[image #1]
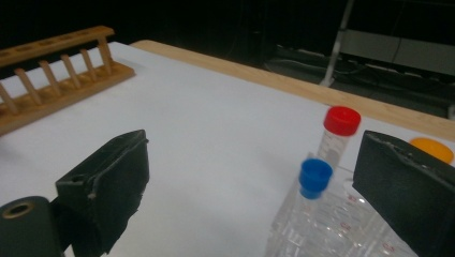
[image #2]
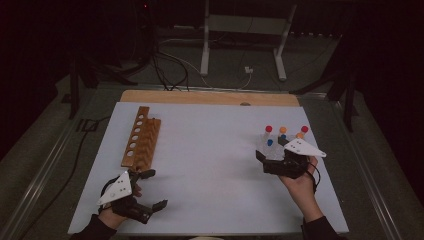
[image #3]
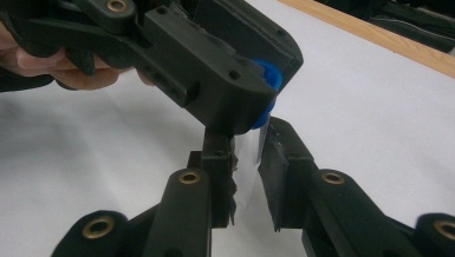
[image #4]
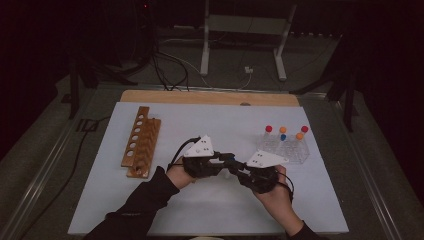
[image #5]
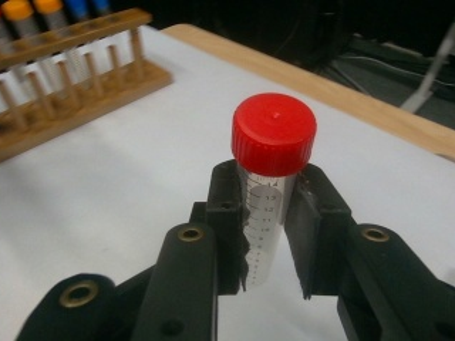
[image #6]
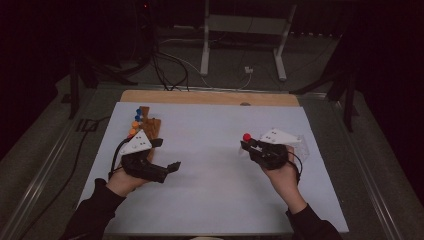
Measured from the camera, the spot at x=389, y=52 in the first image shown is 140.6 cm away.
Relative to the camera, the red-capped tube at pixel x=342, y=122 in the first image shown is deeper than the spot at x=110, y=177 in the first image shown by 7.7 cm.
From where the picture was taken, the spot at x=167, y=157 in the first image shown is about 28.9 cm away.
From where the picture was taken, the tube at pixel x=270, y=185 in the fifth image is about 7.9 cm away.
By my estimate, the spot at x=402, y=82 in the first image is 167.5 cm from the camera.
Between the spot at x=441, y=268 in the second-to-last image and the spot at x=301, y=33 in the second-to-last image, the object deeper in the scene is the spot at x=301, y=33 in the second-to-last image.
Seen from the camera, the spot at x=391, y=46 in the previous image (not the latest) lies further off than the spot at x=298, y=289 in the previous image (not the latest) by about 169.3 cm.
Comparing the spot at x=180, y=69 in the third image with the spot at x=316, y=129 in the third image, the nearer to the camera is the spot at x=180, y=69 in the third image.
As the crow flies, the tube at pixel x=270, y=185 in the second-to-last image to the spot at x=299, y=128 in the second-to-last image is 1.7 cm.
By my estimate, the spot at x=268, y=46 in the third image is 8.6 cm from the camera.
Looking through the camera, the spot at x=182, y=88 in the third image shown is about 7.7 cm away.
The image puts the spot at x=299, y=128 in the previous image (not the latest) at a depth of 6.9 cm.
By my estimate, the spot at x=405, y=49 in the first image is 135.2 cm from the camera.
